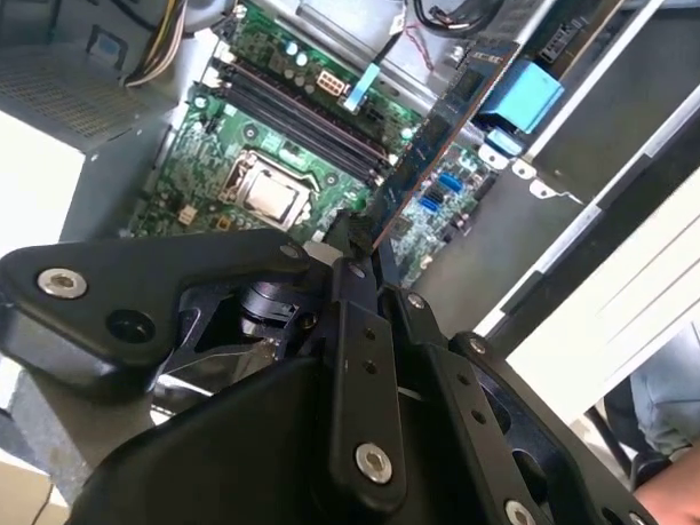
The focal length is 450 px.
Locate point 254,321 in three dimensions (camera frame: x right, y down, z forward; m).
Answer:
(-0.022, 0.014, 0.106)

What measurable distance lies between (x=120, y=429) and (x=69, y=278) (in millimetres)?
25

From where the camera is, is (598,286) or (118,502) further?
(598,286)

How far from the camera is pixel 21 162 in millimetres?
226

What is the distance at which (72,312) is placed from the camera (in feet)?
0.212

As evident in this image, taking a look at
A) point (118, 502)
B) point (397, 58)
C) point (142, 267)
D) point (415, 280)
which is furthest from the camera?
point (415, 280)

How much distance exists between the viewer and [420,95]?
0.361m

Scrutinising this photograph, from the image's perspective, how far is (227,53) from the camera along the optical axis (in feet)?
1.035

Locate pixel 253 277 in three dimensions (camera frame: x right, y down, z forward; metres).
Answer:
(-0.021, 0.003, 0.098)

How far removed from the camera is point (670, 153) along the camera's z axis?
219 mm

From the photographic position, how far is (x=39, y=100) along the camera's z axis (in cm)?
24.3

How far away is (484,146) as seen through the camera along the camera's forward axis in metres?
0.227

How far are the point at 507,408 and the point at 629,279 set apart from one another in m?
0.427

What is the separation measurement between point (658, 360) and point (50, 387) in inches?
37.73

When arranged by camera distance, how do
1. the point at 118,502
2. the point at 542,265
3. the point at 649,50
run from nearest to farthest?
the point at 118,502 < the point at 542,265 < the point at 649,50

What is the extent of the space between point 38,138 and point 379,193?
7.05 inches

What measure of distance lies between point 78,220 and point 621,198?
0.302 metres

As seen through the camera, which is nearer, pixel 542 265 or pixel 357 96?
pixel 542 265

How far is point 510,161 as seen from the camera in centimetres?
23.5

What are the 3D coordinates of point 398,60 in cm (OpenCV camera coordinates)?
(3.8, -15.8, 35.2)

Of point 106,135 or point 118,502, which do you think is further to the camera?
point 106,135

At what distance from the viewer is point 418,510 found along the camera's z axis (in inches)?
2.60

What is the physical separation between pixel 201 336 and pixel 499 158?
0.185m
